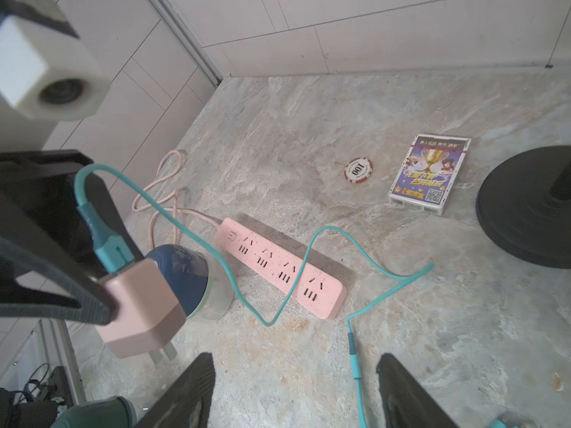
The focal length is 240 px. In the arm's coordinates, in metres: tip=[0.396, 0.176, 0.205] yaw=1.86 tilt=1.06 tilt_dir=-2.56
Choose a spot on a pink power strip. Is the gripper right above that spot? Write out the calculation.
Pink power strip: at (319, 293)
Spot straight below the gripper: (381, 374)
Error right in the image ~ -0.051 m
Error up in the image ~ 0.076 m
Image right, in the arm's axes = (cos(yaw), sin(yaw)) = (cos(1.86), sin(1.86)) = (-0.285, 0.958)
Image up, in the arm's axes = (-sin(yaw), cos(yaw)) = (-0.958, -0.285)
Move = error right * image right + error up * image up = -0.051 * (-0.285, 0.958) + 0.076 * (-0.958, -0.285) = (-0.058, -0.071) m
New position = tip + move = (0.396, 0.176) + (-0.058, -0.071) = (0.338, 0.105) m
Length of the move = sqrt((-0.058)**2 + (-0.071)**2) = 0.092 m
Lined up (within 0.02 m)? 0.092 >= 0.02, so no
